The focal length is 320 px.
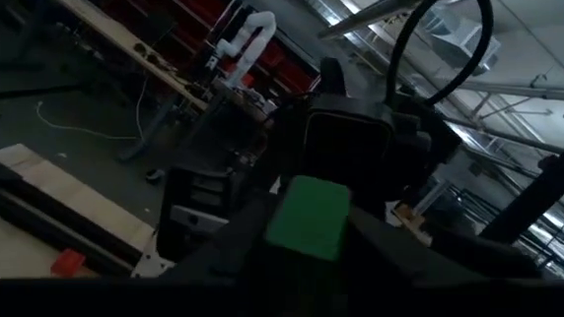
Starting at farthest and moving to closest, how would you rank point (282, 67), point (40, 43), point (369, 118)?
point (282, 67), point (40, 43), point (369, 118)

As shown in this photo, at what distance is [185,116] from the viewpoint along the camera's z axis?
3.831 m

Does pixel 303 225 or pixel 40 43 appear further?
pixel 40 43

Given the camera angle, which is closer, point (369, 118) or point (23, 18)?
point (369, 118)

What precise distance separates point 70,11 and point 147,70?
0.676 metres

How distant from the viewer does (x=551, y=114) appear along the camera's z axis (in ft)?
12.099

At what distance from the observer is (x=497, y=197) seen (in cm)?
449.8

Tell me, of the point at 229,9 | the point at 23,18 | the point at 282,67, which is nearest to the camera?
the point at 23,18

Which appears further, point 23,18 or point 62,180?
point 23,18

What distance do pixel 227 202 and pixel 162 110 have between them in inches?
115.18

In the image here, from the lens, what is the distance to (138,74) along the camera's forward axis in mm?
3485

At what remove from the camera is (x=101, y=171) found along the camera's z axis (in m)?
2.235

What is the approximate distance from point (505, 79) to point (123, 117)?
4.361 m

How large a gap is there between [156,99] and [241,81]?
1223mm

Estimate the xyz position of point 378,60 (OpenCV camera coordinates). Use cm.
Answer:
(137.5, -141.0, 462.4)

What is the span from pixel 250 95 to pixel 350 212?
292.0 centimetres

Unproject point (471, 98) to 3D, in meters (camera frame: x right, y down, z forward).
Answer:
(2.630, -0.829, 4.490)

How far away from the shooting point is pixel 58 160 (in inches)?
79.98

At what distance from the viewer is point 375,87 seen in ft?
15.525

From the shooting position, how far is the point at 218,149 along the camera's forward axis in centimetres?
321.2

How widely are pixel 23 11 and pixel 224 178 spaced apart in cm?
410.1

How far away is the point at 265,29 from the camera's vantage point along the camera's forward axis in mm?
2675

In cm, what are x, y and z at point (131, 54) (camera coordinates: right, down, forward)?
(-113.7, -78.6, 235.9)
